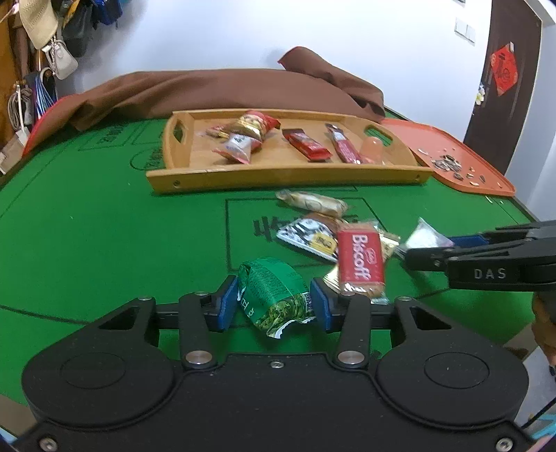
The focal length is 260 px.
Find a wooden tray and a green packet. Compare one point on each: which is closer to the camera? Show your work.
Wooden tray: pixel (194, 168), depth ≈ 25.1 cm
Green packet: pixel (273, 295), depth ≈ 13.1 cm
Compare the depths: 13.1 < 25.1
Closer to the camera: green packet
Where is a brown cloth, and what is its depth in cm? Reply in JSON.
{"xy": [309, 83], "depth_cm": 58.7}
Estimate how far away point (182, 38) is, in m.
0.772
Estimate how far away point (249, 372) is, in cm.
5.5
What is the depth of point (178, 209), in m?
0.242
